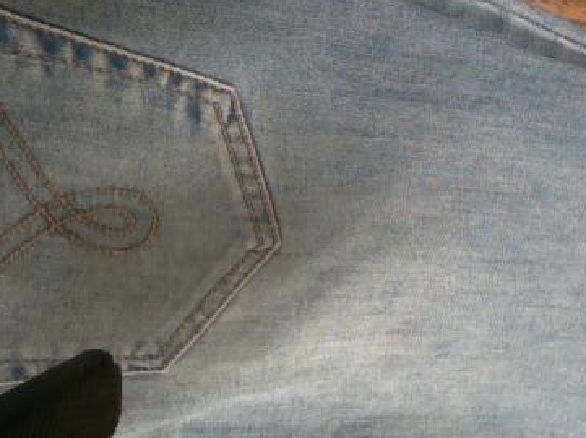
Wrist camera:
Which side of the pocket do I nudge, left or right, so it ends up closer to the middle of the image? Left
If you counted objects on each side of the photo's vertical midline, which side's count, right or left, would leave out the pocket? Right
